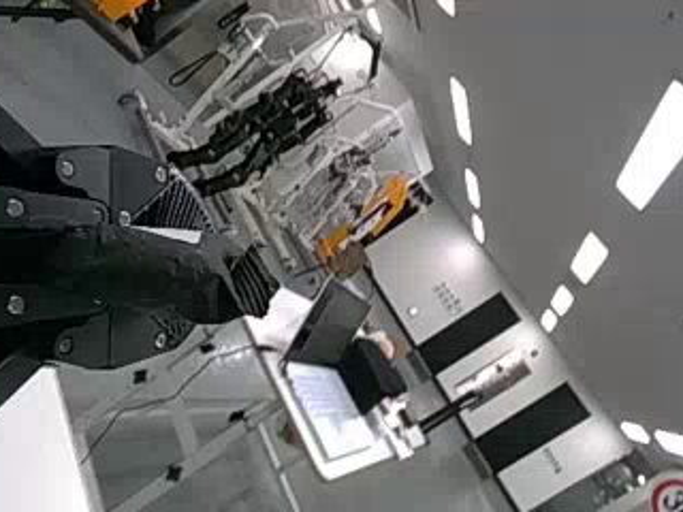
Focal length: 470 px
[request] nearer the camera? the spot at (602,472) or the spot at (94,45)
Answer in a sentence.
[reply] In the depth comparison of the spot at (602,472) and the spot at (94,45), the closer one is the spot at (94,45).
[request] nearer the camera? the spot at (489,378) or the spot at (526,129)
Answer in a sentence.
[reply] In the depth comparison of the spot at (489,378) and the spot at (526,129), the closer one is the spot at (526,129).
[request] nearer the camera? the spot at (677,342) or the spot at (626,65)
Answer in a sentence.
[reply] In the depth comparison of the spot at (677,342) and the spot at (626,65), the closer one is the spot at (626,65).
